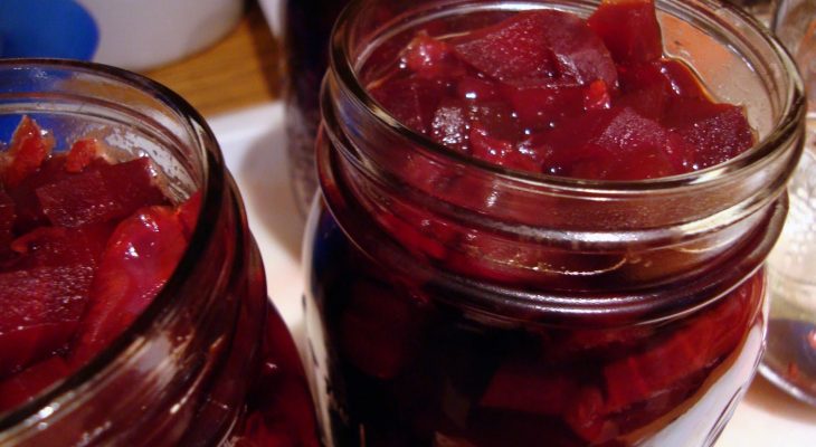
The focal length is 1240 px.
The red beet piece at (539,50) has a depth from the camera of 8.0 inches.
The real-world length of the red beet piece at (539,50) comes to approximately 1.0 inches.
